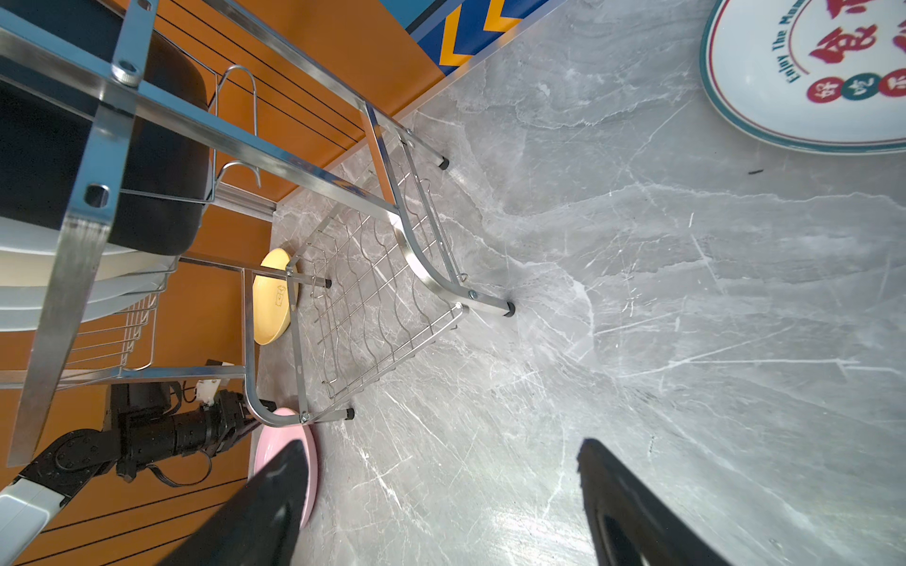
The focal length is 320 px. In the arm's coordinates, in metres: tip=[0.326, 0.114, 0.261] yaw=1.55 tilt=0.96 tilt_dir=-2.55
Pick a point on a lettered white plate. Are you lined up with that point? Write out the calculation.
Lettered white plate: at (808, 73)
Where the gripper would land, going straight down: (618, 396)
Offset right in the image ~ 0.160 m
Offset up in the image ~ 0.220 m
Image right, in the arm's axes = (cos(yaw), sin(yaw)) = (cos(1.55), sin(1.55)) = (0.021, 1.000)
Image up, in the arm's axes = (-sin(yaw), cos(yaw)) = (-1.000, 0.021)
Move = offset right * image right + offset up * image up = 0.160 * (0.021, 1.000) + 0.220 * (-1.000, 0.021) = (-0.217, 0.165) m
Goal = tip + move = (0.326, 0.114) + (-0.217, 0.165) = (0.109, 0.279) m
Length of the move = sqrt((-0.217)**2 + 0.165**2) = 0.273 m
Lined up (within 0.02 m)? 0.273 >= 0.02, so no
